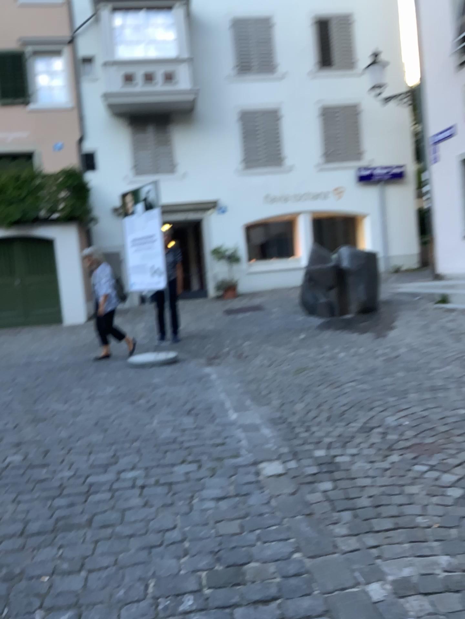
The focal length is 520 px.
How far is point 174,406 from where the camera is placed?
168 inches

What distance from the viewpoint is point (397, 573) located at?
1.94m

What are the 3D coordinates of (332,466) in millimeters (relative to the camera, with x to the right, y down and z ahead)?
(559, 915, 2900)

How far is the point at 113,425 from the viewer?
12.8 feet

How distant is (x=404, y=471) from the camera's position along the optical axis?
2.74m

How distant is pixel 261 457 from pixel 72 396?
2284mm

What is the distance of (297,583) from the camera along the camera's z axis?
195 centimetres

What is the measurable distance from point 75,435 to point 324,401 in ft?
6.20

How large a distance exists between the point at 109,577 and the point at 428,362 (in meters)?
3.58

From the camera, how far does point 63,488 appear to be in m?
2.91

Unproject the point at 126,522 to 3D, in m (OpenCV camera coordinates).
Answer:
(-0.51, 1.05, 2.49)

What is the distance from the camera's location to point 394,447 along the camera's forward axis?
306 cm

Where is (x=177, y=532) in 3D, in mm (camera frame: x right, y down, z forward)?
(-249, 1045, 2367)

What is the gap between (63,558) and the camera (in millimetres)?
2242

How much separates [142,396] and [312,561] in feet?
9.04

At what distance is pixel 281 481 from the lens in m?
2.79
